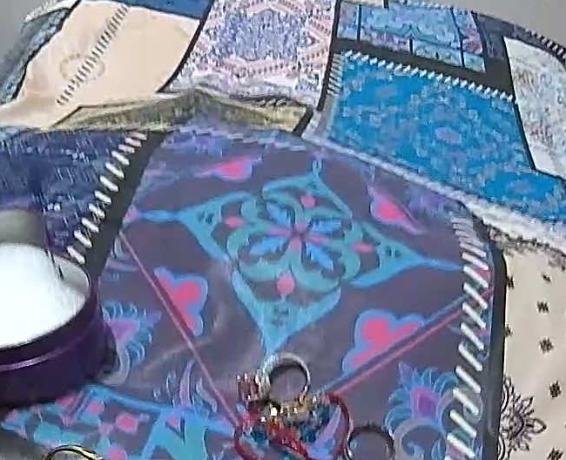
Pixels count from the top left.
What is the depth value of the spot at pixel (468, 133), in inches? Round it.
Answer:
Roughly 22in from the viewpoint.
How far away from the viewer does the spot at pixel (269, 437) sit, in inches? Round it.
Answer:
Estimated at 8in.
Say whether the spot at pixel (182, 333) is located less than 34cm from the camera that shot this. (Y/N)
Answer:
Y.
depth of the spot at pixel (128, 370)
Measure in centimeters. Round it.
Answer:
Maybe 22cm.
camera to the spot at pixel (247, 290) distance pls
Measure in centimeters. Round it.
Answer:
The camera is 24cm from the spot at pixel (247, 290).
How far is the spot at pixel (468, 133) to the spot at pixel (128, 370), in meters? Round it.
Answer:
About 0.46m apart.
